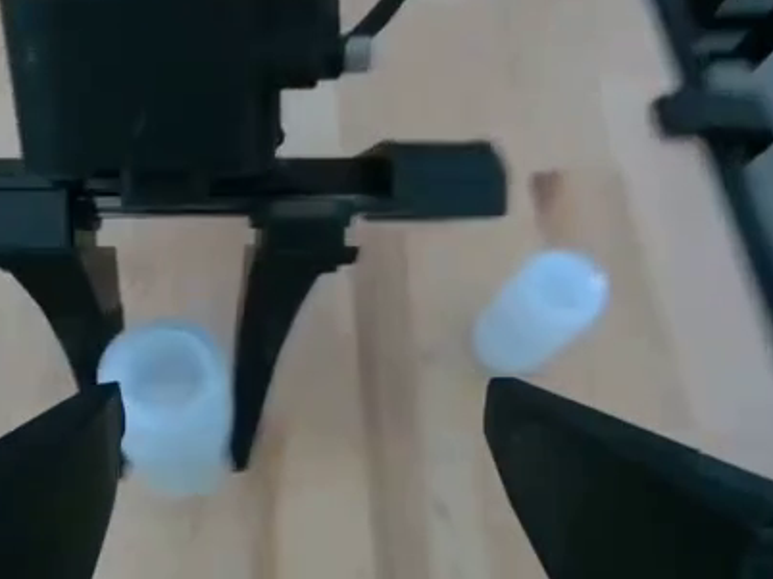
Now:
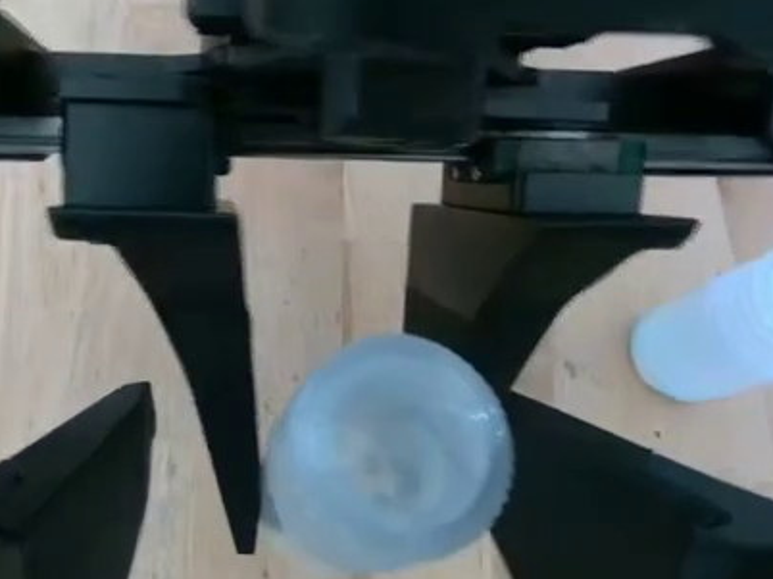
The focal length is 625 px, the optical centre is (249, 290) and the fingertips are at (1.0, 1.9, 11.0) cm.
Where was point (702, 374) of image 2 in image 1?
[511, 352]
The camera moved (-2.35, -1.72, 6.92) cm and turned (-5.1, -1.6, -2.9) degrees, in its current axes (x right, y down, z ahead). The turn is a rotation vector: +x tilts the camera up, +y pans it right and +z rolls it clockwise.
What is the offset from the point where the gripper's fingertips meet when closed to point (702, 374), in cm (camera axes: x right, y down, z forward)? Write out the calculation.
Match in image 1: (511, 352)
Lens distortion: small
Without the rotation = (511, 352) rotated by (5.1, 1.6, 2.9) degrees = (528, 310)
Parallax in x = 528 - 702 = -174 px
Pixels from centre = 528 - 249 = 279 px
Depth = (focal length * move right - pixels from centre * move ahead) / parallax = (625 * (-2.35) - 279 * 6.92) / (-174) = (-1468.75 - 1930.68) / (-174) = -3399.43 / (-174) = 19.5 cm
Right of the camera: about 14.4 cm
Down from the camera: about 2.6 cm
From the fingertips = (right, down, depth) - fingertips = (14.4, 2.6, 19.5) - (1.0, 1.9, 11.0) = (13.4, 0.7, 8.5) cm
Would closing now pinch that exact spot? no
